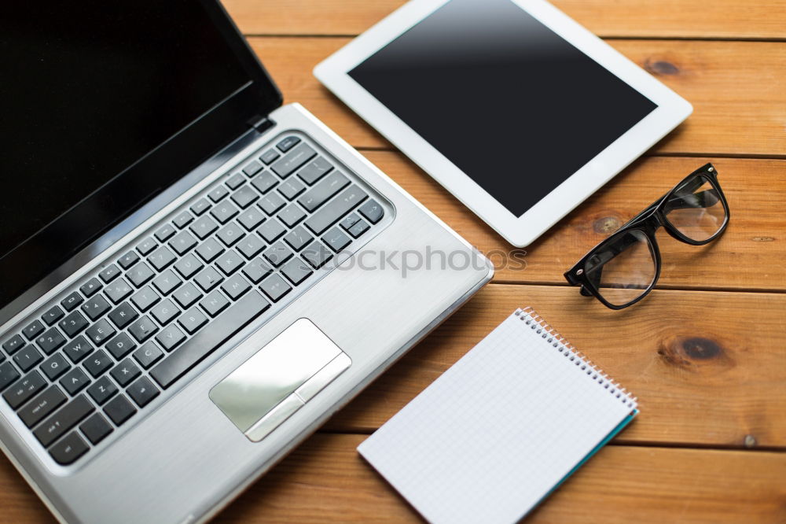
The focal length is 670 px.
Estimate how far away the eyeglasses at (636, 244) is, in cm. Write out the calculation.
Edge pixels: (582, 295), (720, 185)
Actual size ≈ 17.2 cm
Size in the image = √((720 − 582)² + (295 − 185)²) = 176 px
Distance from the camera = focal length × actual size / size in the image = 670 × 17.2 / 176 = 65.5 cm
